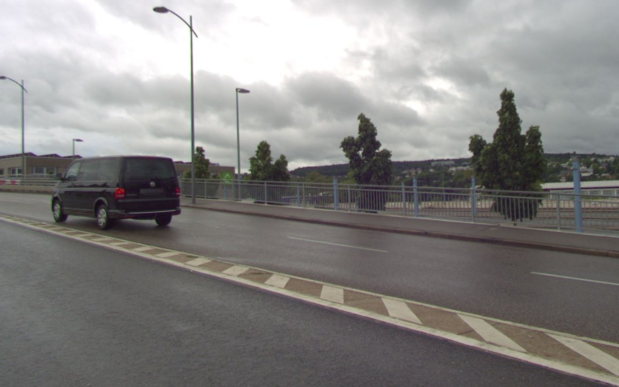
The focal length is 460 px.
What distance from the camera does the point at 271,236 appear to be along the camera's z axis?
11.9 meters

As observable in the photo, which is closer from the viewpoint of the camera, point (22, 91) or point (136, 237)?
point (136, 237)

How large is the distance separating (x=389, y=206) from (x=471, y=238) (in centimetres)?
467

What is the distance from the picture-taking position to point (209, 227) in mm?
13548

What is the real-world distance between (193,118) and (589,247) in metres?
17.2

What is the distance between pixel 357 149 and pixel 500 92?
6.12m

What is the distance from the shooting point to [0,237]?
1125cm

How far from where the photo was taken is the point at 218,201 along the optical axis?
23569 millimetres

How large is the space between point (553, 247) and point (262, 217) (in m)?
10.1

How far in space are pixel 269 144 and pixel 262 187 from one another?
227 centimetres

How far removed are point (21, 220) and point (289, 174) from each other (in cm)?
1109

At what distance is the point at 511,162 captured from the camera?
13189 millimetres

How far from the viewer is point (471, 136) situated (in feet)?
47.8

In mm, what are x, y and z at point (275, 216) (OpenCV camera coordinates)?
(-1168, 777, 16590)

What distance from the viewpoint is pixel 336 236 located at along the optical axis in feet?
39.2

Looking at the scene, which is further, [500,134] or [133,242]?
[500,134]

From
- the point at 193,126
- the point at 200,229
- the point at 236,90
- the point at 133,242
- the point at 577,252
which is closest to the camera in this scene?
the point at 577,252

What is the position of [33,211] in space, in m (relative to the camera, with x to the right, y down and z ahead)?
(-10.86, 0.64, 19.43)

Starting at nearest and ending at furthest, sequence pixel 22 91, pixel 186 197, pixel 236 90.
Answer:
pixel 186 197, pixel 236 90, pixel 22 91

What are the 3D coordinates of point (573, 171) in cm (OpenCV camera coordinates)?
(1412, -110, 2355)

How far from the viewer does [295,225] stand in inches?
567

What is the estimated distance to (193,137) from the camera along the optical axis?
71.2 feet

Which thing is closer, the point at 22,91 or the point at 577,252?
the point at 577,252
